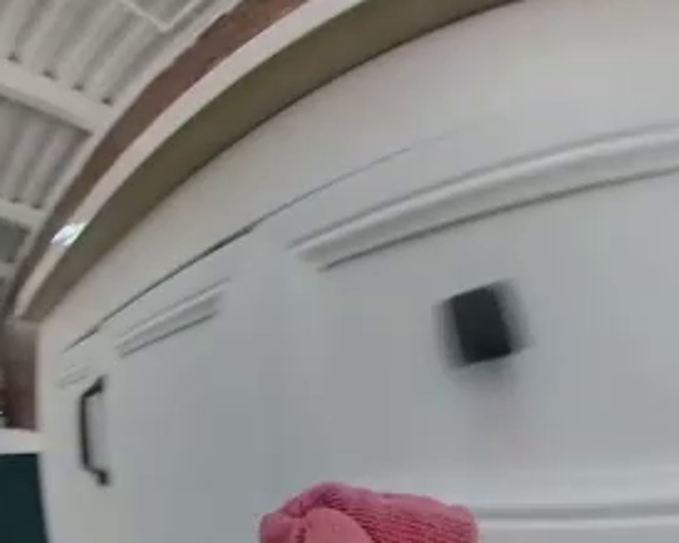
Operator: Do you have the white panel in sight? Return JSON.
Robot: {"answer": true}
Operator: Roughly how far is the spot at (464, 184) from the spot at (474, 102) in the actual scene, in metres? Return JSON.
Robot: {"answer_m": 0.052}
